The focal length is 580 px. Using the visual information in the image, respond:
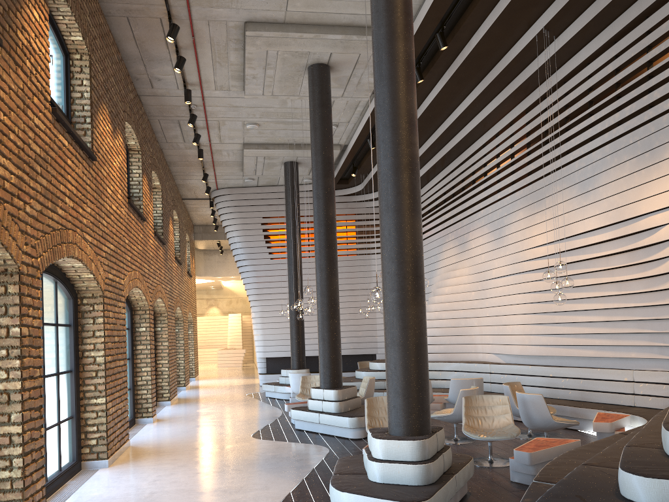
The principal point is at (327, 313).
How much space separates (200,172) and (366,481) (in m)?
12.8

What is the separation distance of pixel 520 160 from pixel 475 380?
396 centimetres

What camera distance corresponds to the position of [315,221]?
9.39m

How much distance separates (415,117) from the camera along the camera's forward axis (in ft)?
16.5

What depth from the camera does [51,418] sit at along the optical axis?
21.0 feet

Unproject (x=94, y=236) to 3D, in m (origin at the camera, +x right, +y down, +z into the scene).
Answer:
(-2.87, -0.95, 7.07)

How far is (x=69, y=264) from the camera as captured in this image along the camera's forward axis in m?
6.50

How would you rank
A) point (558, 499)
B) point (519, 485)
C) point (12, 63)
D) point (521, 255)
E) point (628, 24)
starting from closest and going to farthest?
point (558, 499) → point (12, 63) → point (519, 485) → point (628, 24) → point (521, 255)

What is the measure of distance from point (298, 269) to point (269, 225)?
362cm

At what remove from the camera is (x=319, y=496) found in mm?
5710

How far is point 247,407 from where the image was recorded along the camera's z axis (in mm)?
12900

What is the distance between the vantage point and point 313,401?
9.33m

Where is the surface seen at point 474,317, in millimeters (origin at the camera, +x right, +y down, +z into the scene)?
(2993, 95, 11741)

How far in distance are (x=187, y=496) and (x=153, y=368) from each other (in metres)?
5.92

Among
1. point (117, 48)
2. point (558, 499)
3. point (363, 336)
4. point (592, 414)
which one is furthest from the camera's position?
point (363, 336)

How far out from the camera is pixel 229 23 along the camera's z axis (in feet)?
27.4

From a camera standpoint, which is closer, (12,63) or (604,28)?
(12,63)

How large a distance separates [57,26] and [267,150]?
7.33m

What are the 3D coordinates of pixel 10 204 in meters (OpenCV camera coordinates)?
(-2.48, -0.85, 4.51)

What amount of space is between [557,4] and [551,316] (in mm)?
4534

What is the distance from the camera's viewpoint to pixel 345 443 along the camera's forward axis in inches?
329

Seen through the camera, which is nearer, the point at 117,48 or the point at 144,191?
the point at 117,48
